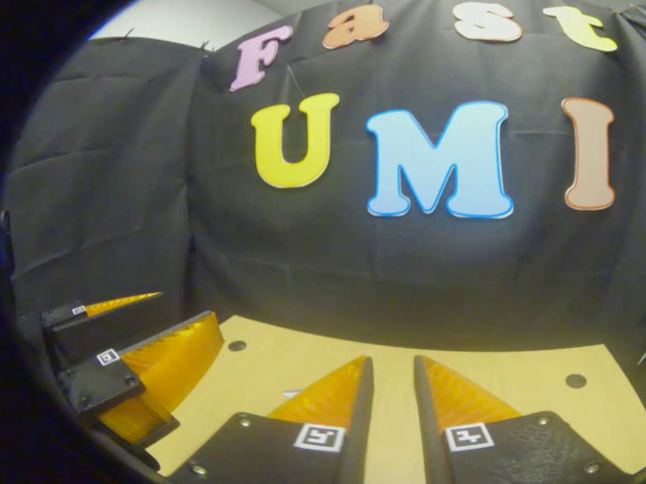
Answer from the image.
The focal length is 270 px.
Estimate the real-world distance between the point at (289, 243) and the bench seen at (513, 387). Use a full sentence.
A string stretched from the point at (289, 243) to the bench seen at (513, 387) would measure 723 millimetres.
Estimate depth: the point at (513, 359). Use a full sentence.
Looking through the camera, the point at (513, 359) is about 448 millimetres away.
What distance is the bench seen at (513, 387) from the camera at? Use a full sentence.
From the viewpoint of this photo, the bench seen at (513, 387) is 365 millimetres away.
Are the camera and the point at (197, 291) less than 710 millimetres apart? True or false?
false
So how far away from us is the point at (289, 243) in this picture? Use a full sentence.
The photo places the point at (289, 243) at a depth of 802 millimetres.
